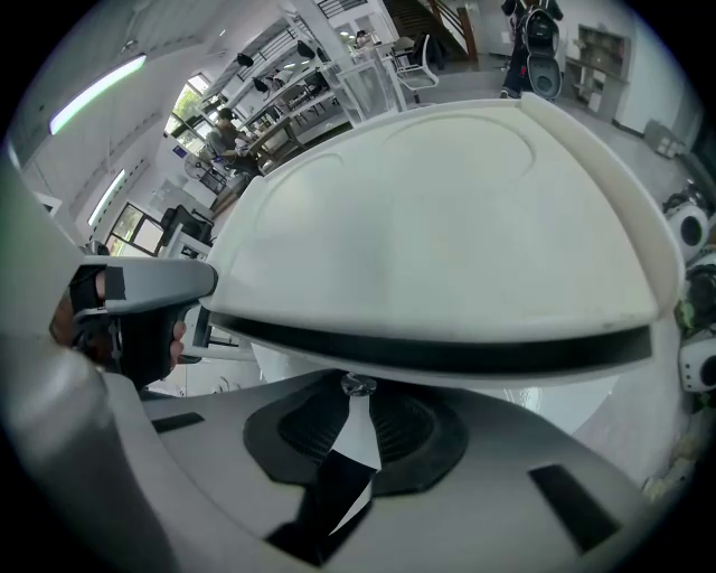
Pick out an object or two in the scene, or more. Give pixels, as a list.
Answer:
- small silvery drawer knob [358, 386]

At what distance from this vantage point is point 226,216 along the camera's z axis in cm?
309.6

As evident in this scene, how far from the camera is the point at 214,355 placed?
657mm
